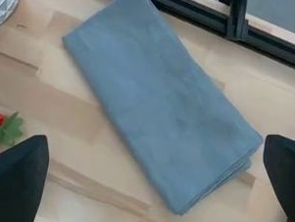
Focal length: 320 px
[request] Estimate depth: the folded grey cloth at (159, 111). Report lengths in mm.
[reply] roughly 365 mm
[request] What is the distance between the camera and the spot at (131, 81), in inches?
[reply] roughly 14.4 in
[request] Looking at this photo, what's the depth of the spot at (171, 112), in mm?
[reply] roughly 366 mm
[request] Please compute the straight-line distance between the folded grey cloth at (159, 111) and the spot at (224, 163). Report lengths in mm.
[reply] roughly 91 mm
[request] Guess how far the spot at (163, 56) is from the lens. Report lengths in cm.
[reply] roughly 37.2 cm
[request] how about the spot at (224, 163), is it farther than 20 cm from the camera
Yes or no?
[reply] yes
